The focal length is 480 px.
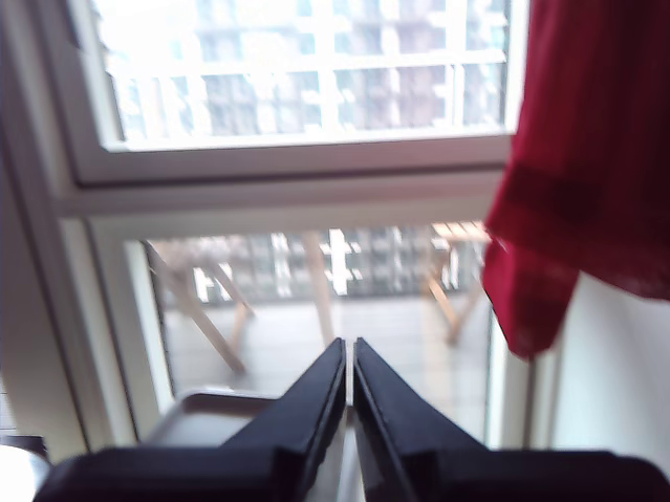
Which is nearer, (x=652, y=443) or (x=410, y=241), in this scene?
(x=652, y=443)

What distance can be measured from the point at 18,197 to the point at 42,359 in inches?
9.46

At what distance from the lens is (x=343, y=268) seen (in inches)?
30.73

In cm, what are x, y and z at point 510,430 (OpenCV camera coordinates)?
(30.3, 31.1, 82.6)

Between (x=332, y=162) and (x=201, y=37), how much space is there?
0.774ft

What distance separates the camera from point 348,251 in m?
0.768

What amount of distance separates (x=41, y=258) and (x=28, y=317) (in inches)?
3.69

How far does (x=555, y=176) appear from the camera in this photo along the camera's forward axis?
31.2 centimetres

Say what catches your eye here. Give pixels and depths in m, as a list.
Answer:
- red cloth (597, 156): 0.297 m

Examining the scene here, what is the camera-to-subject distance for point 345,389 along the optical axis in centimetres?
11.5

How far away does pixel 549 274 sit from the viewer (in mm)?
376

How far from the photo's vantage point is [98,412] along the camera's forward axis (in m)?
0.729

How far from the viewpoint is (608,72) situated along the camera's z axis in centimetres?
28.4

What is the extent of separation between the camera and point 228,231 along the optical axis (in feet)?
2.199

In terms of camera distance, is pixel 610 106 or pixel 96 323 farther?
pixel 96 323

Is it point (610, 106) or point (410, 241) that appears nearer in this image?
point (610, 106)

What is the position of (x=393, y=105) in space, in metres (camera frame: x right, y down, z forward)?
(0.083, -0.207, 0.676)

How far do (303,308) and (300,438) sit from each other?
727mm
